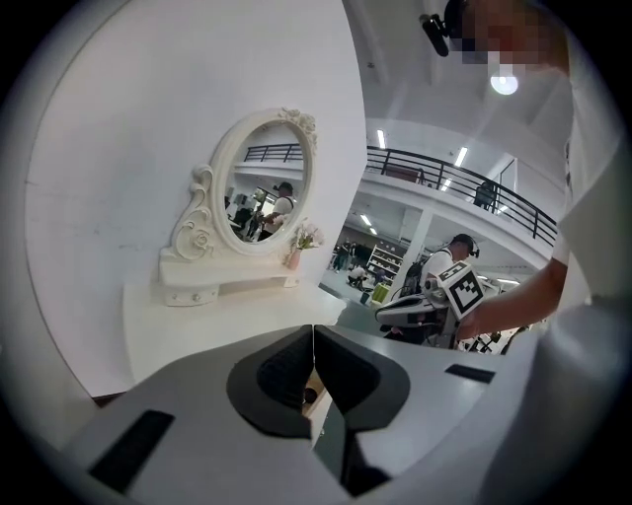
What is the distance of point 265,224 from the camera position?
0.690 metres

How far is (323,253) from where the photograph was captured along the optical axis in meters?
1.340

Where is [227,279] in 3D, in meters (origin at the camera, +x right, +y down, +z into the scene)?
(-0.295, 0.089, 0.469)

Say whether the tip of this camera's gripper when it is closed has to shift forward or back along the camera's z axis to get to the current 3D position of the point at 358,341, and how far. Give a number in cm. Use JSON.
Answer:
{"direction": "back", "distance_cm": 3.1}

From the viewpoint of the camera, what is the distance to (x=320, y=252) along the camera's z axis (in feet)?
4.197

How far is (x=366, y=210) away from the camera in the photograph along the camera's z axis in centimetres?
450.1

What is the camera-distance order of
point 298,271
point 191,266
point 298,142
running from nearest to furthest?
point 191,266
point 298,142
point 298,271

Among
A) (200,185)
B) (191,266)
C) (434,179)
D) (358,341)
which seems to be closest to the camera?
(358,341)

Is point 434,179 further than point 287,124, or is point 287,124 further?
point 434,179

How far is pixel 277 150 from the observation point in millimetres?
557

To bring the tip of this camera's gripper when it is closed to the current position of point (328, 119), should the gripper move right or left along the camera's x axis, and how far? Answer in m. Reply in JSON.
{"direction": "right", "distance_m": 0.076}

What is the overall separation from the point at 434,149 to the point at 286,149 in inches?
194.35

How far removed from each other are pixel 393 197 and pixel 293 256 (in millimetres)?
2920

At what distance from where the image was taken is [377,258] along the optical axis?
5.258 metres

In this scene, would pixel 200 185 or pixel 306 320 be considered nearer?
pixel 200 185

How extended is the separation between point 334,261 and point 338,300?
515.2cm

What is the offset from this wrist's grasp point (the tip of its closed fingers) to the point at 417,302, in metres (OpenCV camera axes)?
(0.183, 0.036, 0.125)

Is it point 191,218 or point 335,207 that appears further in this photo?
point 335,207

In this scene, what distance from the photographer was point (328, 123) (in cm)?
68.5

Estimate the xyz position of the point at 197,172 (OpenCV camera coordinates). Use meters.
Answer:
(-0.355, -0.251, 0.354)

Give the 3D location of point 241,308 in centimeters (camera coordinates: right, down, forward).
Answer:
(-25.9, 19.6, 49.1)

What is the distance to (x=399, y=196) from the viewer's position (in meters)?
2.744

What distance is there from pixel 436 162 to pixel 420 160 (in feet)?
1.298

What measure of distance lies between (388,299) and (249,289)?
286.3 cm

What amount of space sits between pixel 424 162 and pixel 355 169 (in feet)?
9.760

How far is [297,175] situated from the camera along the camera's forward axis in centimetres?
72.2

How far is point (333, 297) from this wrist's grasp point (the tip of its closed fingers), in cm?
86.5
